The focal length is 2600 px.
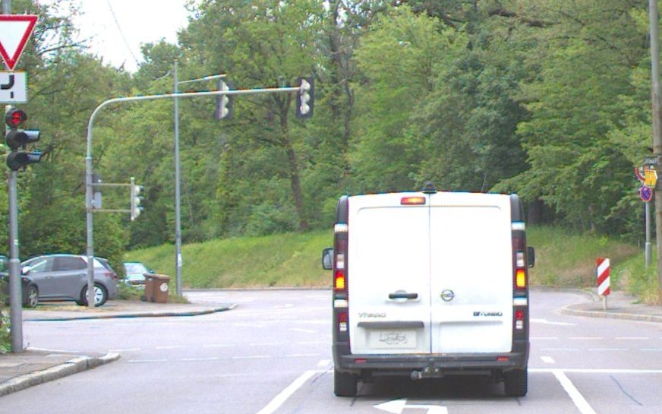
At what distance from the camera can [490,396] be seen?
85.6 ft

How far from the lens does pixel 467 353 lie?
945 inches

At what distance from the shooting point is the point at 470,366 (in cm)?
2390

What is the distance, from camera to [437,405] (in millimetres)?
24837

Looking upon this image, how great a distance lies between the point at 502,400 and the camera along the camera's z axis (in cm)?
2531
